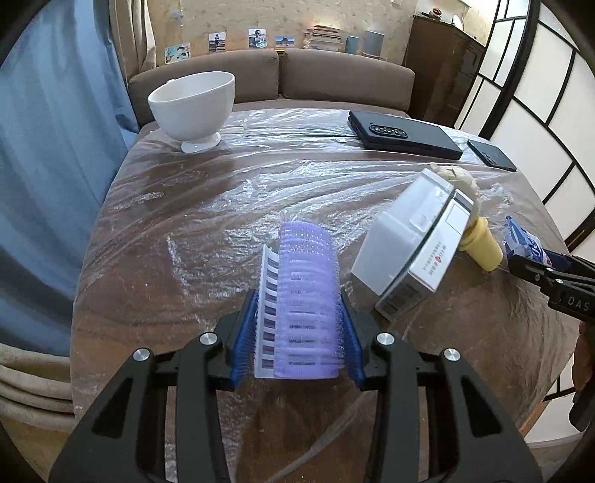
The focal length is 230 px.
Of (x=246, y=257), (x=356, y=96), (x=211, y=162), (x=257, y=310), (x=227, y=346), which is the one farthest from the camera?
(x=356, y=96)

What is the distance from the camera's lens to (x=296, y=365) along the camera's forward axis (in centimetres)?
8.4

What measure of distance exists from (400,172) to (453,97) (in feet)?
5.739

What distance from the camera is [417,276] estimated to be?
8.9cm

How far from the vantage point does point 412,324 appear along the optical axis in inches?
4.83

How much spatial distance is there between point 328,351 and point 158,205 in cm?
16.3

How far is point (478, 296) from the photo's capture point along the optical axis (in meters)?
0.134

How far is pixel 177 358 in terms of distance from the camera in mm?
69

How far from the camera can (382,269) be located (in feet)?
0.368

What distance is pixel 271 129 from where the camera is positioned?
22.9cm

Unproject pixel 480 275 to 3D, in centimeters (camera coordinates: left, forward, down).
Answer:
(-15.2, 14.4, 2.7)

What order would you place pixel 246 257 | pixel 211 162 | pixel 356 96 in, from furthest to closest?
pixel 356 96 → pixel 211 162 → pixel 246 257

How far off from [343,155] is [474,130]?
4.568 feet

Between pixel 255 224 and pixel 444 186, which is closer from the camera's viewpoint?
pixel 444 186

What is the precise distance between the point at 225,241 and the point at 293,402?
106mm

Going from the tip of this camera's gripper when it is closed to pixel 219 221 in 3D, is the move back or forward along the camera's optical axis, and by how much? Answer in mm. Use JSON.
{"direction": "forward", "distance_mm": 25}

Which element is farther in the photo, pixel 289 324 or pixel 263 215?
pixel 263 215

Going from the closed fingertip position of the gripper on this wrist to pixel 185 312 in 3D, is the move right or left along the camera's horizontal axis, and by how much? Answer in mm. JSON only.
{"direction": "left", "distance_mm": 63}

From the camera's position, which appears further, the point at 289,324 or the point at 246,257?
the point at 246,257

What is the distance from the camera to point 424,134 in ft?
0.759

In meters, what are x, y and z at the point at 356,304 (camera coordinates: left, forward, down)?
(-0.036, 0.129, 0.036)

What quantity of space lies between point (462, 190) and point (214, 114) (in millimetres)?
203

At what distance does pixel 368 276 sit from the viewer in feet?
0.412

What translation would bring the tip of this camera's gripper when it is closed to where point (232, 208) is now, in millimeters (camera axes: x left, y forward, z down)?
(46, 32, -60)

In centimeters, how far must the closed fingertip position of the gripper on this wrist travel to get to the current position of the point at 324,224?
5.8

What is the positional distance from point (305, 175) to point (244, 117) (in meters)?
0.133

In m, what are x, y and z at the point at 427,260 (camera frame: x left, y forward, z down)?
(-0.060, 0.093, 0.008)
